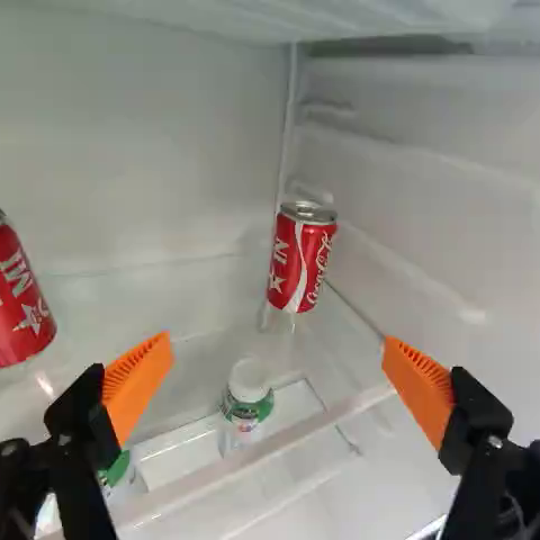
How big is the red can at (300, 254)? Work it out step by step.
Actual size ~ 10.8 cm
Endpoints: (289, 310), (311, 202)
Size in the image = sqrt((311 - 289)**2 + (310 - 202)**2) = 110 px
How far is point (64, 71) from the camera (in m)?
0.21
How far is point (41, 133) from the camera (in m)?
0.23
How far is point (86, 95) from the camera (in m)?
0.23
